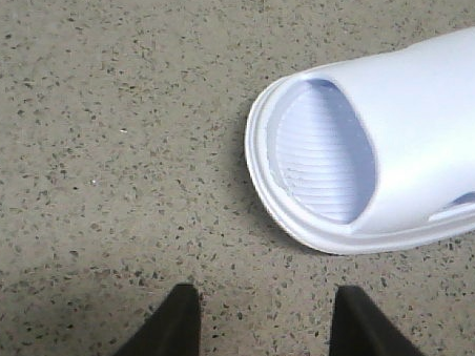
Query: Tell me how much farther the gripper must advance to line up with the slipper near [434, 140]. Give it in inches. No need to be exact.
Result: 4 in
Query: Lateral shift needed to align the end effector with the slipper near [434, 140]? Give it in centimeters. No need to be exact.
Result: right: 7 cm
